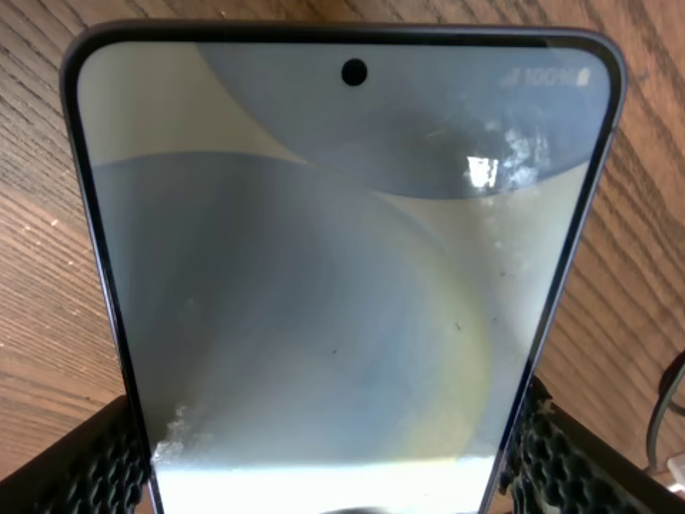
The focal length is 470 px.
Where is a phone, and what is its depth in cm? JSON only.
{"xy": [340, 170], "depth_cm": 6.6}
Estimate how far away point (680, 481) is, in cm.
36.9
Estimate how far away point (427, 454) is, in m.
0.095
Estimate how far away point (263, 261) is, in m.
0.072
